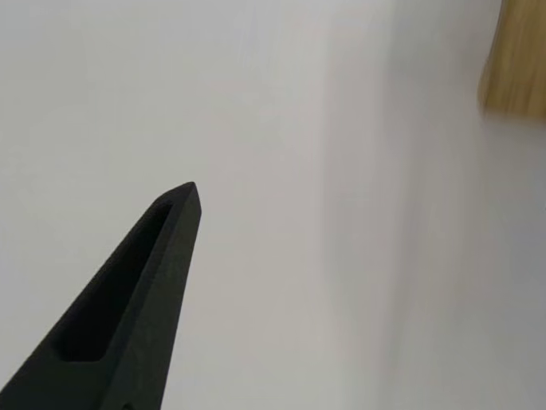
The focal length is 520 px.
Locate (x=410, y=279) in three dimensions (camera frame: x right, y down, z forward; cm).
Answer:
(6.3, 3.4, 22.8)

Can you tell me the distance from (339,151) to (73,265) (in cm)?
16.5

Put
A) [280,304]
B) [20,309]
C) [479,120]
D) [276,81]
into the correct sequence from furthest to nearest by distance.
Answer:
[20,309] → [280,304] → [276,81] → [479,120]

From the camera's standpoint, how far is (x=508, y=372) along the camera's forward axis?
0.758 feet

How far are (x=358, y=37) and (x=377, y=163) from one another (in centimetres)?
5.1

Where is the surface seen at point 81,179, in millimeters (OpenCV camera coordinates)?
(-92, -12, 267)

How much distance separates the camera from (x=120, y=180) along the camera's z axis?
260mm

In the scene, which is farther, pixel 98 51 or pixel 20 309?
pixel 20 309

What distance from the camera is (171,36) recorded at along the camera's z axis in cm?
22.1

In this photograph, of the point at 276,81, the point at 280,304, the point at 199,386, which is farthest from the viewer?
the point at 199,386

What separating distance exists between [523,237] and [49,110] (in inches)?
8.72

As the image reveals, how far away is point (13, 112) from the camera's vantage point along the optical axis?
0.264m

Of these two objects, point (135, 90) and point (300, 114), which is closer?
point (300, 114)

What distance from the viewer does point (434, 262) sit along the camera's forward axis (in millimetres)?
221

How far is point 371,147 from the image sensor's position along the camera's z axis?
0.210 meters

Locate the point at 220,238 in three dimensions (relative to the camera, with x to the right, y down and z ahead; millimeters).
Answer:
(-24, 17, 254)

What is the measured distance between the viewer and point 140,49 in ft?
0.748

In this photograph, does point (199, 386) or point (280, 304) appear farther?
point (199, 386)

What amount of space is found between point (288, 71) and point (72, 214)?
5.56 inches

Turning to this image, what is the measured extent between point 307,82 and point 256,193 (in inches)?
2.23

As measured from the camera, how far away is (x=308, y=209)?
9.12 inches

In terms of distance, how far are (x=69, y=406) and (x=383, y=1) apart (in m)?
0.168

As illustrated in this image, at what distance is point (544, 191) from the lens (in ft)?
0.632
